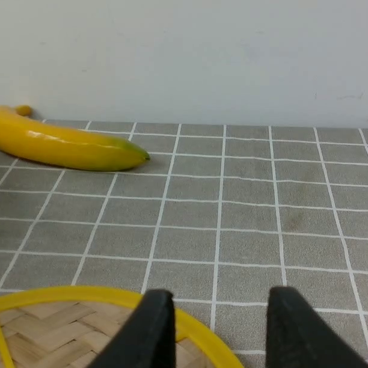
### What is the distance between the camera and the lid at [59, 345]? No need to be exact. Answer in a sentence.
I'd say 12in.

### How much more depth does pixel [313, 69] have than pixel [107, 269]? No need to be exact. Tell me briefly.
by 6in

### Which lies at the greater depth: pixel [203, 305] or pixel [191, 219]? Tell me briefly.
Looks like pixel [191, 219].

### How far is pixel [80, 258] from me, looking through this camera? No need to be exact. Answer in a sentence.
It's about 15in away.

